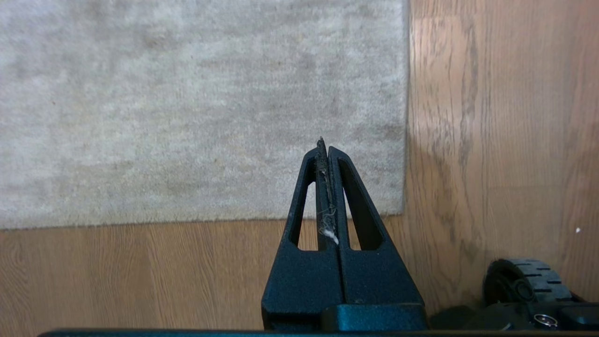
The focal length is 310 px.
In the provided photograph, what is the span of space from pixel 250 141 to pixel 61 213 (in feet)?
1.313

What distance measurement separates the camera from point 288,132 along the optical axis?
53.5 centimetres

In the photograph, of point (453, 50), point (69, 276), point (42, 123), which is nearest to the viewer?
point (453, 50)

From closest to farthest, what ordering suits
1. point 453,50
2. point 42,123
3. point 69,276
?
point 453,50 → point 42,123 → point 69,276

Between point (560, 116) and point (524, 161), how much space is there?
0.094 metres

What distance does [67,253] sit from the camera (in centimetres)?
60.1

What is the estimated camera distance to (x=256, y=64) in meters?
0.524

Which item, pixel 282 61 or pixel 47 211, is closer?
pixel 282 61

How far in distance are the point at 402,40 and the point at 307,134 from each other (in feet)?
0.732

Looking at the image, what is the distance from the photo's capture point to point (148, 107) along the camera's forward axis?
21.37 inches

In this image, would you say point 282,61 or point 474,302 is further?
point 474,302

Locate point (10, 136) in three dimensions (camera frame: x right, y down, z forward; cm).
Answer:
(-54.8, -7.2, 56.6)

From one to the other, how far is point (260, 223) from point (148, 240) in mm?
224

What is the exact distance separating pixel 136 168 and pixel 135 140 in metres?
0.052

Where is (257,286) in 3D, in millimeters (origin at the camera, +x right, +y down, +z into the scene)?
(-84, 216, 583)

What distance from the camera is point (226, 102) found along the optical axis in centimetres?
53.5

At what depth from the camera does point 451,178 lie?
542 millimetres

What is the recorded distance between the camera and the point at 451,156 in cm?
53.7

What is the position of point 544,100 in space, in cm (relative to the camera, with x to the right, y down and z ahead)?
(41.8, -12.7, 51.6)

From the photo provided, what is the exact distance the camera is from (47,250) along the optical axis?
23.72 inches

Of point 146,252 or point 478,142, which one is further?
point 146,252

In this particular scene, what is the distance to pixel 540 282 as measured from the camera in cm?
44.5

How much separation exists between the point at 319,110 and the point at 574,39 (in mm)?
439
